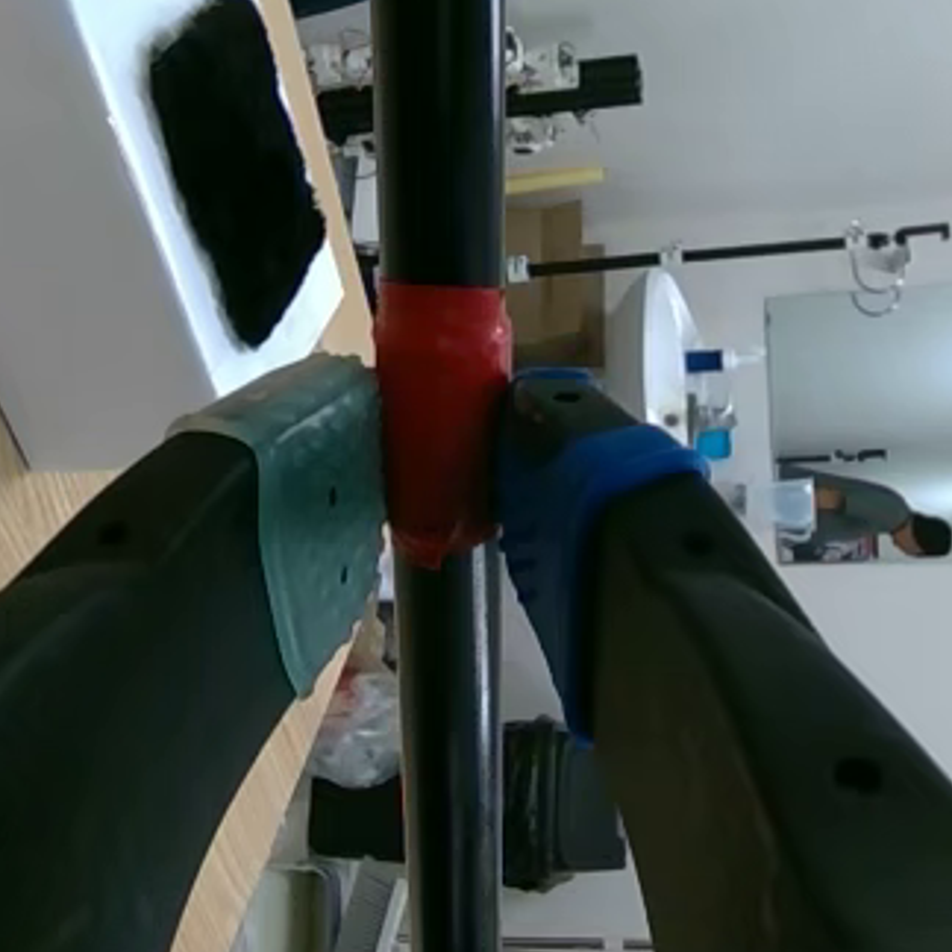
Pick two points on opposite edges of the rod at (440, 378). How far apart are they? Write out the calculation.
Physical size ≈ 1.3 cm
Opposite edges: (380, 379), (509, 378)
Size in pixels = √((509 − 380)² + (379 − 378)²) = 129 px
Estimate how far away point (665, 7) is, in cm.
209.0
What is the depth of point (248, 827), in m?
0.500
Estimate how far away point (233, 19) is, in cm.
35.5
